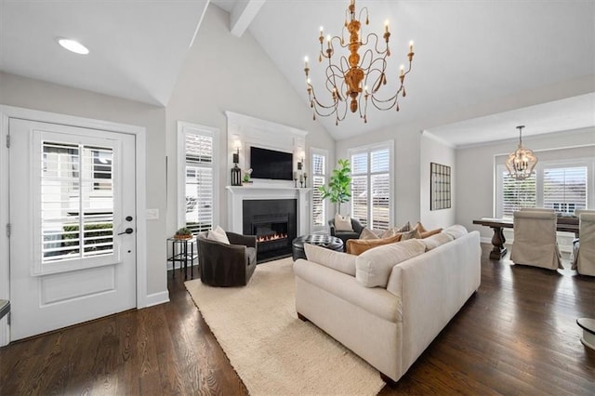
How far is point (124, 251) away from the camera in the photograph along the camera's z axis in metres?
2.63

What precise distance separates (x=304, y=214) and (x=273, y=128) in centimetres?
228

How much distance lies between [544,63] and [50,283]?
6827mm

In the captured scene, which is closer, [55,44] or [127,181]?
[55,44]

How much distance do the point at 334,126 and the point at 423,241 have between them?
195 inches

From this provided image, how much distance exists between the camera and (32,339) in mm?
2148

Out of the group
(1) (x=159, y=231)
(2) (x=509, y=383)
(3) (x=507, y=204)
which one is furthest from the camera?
(3) (x=507, y=204)

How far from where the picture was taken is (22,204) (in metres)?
2.12

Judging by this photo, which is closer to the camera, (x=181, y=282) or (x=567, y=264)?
(x=181, y=282)

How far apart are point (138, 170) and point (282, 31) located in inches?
164

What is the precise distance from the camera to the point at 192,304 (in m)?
2.87

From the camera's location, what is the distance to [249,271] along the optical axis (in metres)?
3.40

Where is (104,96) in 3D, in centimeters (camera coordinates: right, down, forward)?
(-208, -110, 248)

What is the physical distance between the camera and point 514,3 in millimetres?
2918

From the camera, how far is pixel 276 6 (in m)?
4.51

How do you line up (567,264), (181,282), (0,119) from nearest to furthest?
1. (0,119)
2. (181,282)
3. (567,264)

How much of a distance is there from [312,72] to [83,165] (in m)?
4.67

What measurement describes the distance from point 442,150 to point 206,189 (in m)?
6.02

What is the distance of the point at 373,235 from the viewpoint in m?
2.90

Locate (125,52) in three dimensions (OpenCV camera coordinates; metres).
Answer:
(-1.36, -1.15, 1.82)

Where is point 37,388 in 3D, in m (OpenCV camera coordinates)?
(-1.83, 1.34, 1.62)

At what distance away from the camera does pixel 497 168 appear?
6.32m

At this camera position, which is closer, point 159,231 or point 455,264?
point 455,264
